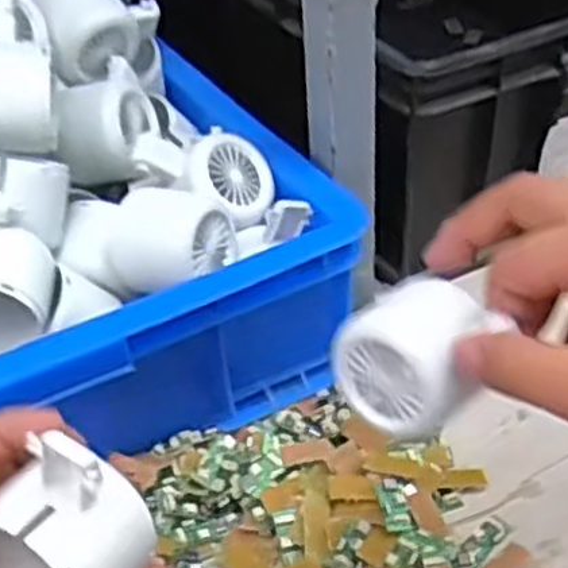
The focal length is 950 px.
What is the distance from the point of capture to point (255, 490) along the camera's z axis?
0.518 m

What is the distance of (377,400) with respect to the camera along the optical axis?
399mm

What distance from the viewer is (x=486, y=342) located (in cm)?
35.7

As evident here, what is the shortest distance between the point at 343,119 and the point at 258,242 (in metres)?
0.084

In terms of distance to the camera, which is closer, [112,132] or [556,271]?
[556,271]

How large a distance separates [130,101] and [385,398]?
0.904 feet

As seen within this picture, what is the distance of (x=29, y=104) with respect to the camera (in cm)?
52.1

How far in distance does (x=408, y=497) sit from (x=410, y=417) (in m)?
0.137

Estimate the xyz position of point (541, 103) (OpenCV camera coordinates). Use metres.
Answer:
(0.167, -0.115, 0.627)

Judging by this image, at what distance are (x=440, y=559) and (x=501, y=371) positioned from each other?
0.173 metres

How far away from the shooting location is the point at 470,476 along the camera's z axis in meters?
0.529

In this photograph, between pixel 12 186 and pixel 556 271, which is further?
pixel 12 186

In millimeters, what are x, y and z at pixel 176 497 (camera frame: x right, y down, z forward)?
(-59, 117, 511)

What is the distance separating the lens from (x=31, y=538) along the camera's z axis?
315 mm

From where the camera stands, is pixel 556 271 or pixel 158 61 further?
pixel 158 61

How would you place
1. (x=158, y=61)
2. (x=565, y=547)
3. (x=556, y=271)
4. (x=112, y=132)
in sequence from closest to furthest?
(x=556, y=271) < (x=565, y=547) < (x=112, y=132) < (x=158, y=61)

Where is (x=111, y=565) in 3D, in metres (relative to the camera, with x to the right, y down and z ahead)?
(-0.062, 0.101, 0.331)

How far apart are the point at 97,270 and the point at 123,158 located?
0.248 ft

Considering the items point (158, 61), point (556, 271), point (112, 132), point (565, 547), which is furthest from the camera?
point (158, 61)

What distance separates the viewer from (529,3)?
98.9 centimetres

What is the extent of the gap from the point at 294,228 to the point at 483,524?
7.74 inches

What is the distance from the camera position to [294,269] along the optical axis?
521mm

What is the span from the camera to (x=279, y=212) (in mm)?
541
